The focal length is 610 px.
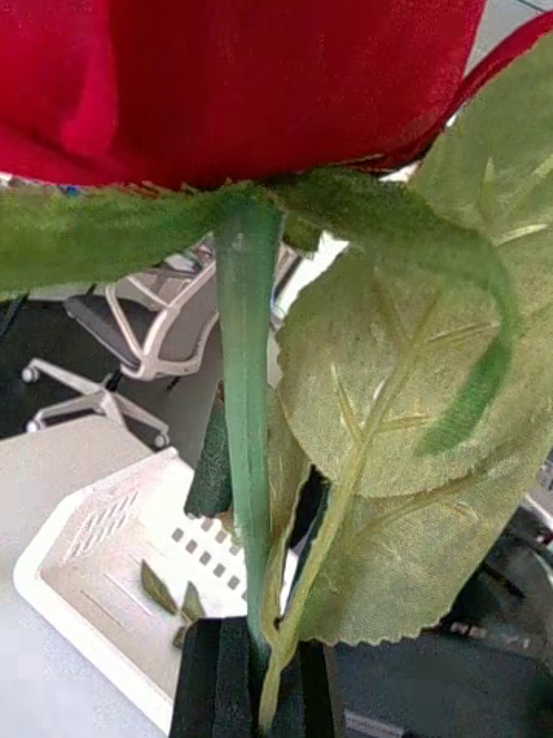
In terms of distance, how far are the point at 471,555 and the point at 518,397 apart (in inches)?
0.99

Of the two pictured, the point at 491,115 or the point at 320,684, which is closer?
the point at 491,115

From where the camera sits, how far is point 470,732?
241 mm

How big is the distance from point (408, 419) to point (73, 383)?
2.811 metres

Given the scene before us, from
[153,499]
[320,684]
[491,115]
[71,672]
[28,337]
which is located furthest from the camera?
[28,337]

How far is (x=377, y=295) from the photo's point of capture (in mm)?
81

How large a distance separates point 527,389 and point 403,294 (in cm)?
2.1

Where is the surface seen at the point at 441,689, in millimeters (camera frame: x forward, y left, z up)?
(241, -63, -124)

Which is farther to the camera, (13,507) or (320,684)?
(13,507)

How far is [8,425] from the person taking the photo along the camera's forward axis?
7.494 feet

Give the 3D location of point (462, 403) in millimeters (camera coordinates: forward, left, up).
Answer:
(81, -25, -5)

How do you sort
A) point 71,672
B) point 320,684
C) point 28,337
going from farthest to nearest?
point 28,337
point 71,672
point 320,684

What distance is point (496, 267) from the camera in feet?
0.244

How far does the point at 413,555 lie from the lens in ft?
0.298

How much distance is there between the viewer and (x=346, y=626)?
0.315 ft

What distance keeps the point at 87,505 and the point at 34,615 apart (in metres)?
0.120

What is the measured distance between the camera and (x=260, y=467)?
85 millimetres

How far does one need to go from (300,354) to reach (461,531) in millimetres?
35

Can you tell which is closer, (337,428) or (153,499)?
(337,428)

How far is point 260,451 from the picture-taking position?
0.084 meters

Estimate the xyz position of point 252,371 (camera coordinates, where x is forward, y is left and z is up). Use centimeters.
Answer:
(8.0, 0.3, 0.0)

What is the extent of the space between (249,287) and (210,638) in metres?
0.057

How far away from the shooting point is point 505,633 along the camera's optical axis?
242mm
